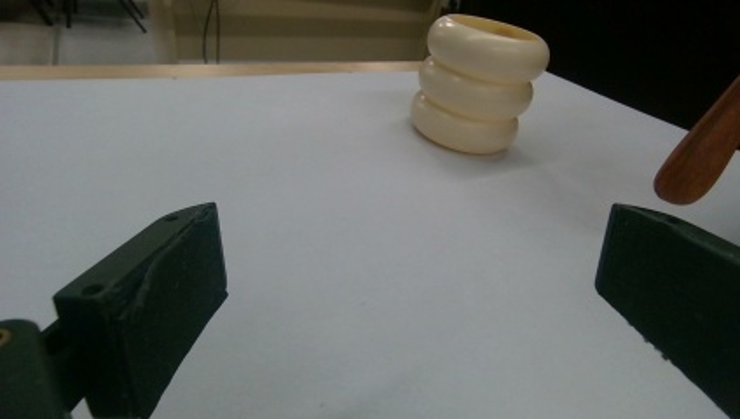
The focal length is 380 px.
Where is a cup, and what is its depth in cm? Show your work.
Position in the image: (482, 82)
Edge pixels: (420, 71), (532, 99)
Apparent span = sqrt((532 - 420)^2 + (99 - 71)^2) = 115 px
True span ≈ 9.9 cm
Depth = focal length * true span / apparent span = 380 * 9.9 / 115 = 32.7 cm
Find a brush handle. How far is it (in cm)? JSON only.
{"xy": [704, 149], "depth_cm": 21.9}
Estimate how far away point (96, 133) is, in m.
0.27
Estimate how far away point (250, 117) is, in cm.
33.0
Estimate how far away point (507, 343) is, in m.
0.18
